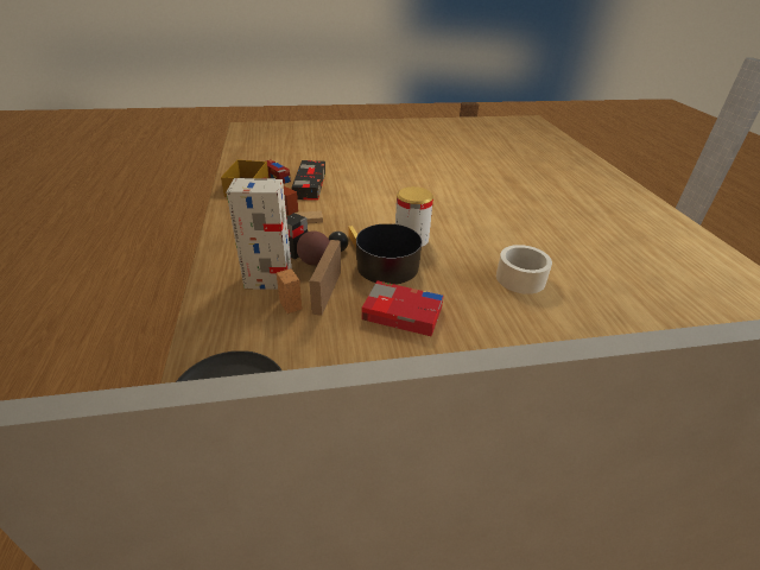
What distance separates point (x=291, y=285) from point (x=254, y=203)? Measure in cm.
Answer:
14.3
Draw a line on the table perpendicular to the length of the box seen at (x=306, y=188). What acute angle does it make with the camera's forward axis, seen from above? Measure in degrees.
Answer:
89
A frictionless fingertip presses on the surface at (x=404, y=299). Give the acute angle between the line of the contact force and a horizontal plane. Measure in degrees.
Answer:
90
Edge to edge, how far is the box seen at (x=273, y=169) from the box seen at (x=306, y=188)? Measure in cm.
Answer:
2.1
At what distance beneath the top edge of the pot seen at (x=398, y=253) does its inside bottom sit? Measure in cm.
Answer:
5.9
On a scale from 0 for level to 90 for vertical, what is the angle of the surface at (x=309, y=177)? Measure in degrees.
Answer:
0
